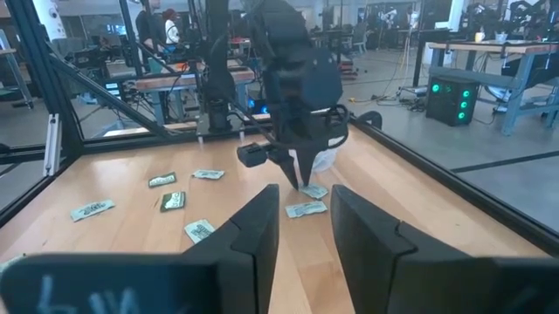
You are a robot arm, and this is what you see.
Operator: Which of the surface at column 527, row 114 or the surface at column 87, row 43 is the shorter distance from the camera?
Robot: the surface at column 87, row 43
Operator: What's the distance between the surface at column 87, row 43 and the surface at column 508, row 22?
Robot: about 12.9 feet
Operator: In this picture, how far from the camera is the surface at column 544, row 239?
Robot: about 1.1 feet
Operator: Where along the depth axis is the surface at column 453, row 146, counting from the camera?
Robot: about 9.5 feet
